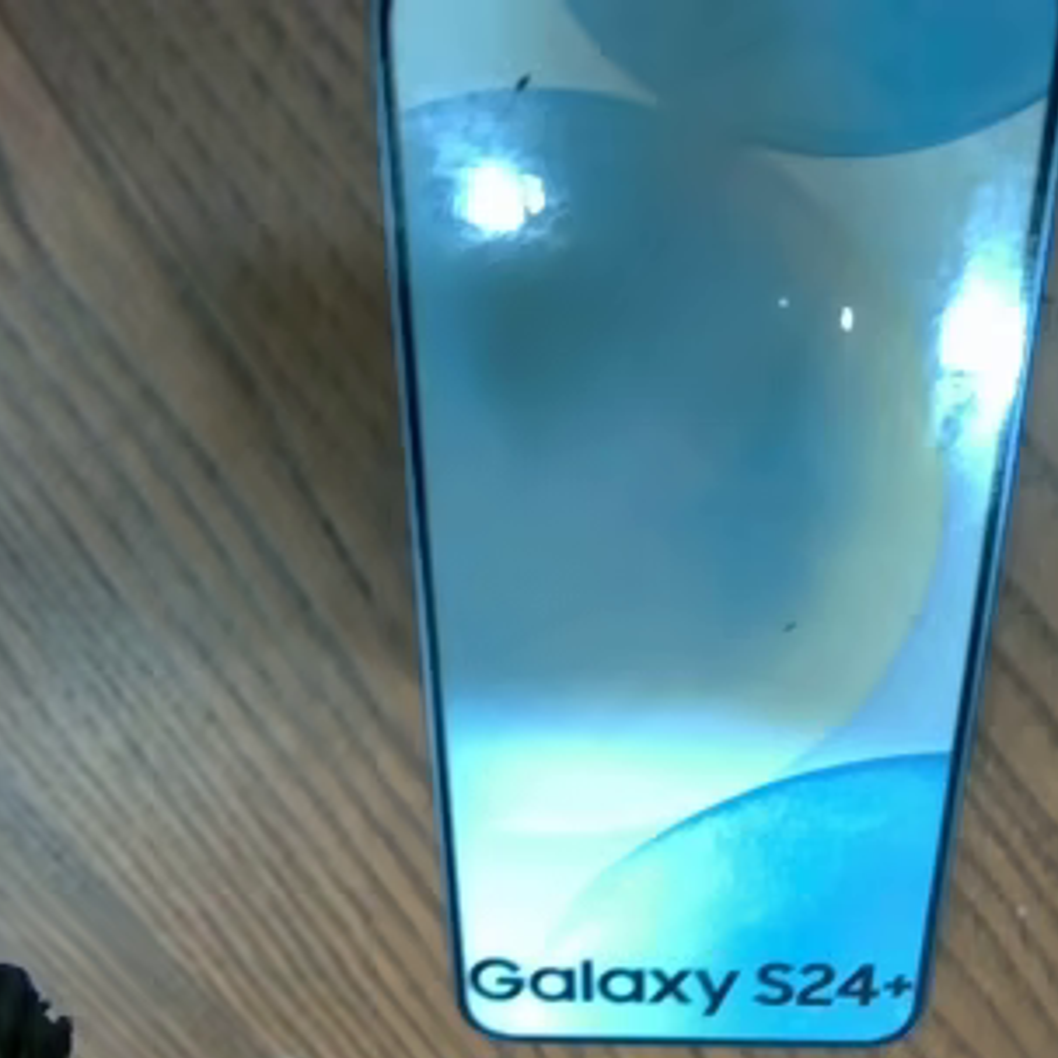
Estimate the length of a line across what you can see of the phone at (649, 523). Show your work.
Real size ~ 7.6 cm
Endpoints: (410, 523), (1003, 523)
Apparent size = 1003 - 410 = 593 px
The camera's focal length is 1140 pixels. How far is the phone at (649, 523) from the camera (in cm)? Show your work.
Distance from the camera = focal length * real size / apparent size = 1140 * 7.6 / 593 = 14.6 cm
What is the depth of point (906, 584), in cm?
14.7
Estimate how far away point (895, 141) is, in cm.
12.4
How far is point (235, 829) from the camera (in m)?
0.18
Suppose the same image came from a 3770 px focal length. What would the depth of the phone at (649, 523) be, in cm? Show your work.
Distance from the camera = focal length * real size / apparent size = 3770 * 7.6 / 593 = 48.3 cm
